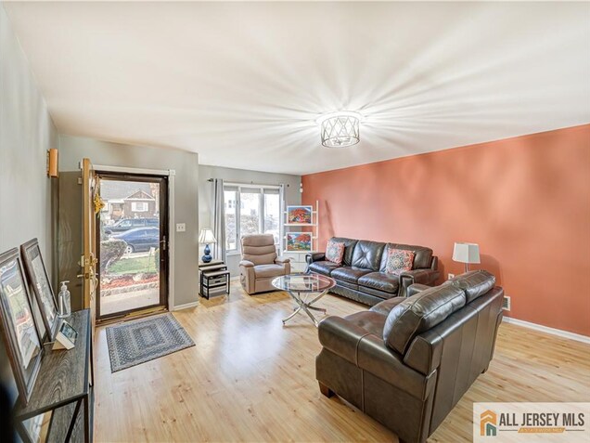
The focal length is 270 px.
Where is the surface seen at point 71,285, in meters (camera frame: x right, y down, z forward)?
(-2.70, 0.77, 3.25)

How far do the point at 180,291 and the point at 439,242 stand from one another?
13.7 feet

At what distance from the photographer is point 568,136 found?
3120 millimetres

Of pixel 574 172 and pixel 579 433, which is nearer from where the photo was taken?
pixel 579 433

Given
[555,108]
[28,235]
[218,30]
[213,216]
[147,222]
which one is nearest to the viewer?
[218,30]

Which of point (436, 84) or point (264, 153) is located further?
point (264, 153)

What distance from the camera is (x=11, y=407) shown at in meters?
1.26

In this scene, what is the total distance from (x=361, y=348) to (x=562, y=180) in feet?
10.9

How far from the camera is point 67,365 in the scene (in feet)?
4.76

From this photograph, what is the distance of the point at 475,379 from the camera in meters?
2.27

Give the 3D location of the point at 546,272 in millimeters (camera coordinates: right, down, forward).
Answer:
(3090, 626, 3299)

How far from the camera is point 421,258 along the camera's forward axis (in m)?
4.26

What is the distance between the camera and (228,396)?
221cm

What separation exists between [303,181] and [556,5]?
581cm

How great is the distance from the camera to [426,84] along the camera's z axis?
2041 millimetres

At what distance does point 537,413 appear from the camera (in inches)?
79.8

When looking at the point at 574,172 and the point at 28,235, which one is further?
the point at 574,172

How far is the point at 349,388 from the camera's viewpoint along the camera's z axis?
197 cm

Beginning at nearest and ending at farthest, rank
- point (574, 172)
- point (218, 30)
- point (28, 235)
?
point (218, 30), point (28, 235), point (574, 172)

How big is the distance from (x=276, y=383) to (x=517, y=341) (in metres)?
2.83

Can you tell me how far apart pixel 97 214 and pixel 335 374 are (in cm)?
355

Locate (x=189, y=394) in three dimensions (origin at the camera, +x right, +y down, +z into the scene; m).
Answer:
(-0.88, 1.44, 2.24)

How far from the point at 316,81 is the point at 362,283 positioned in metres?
3.16
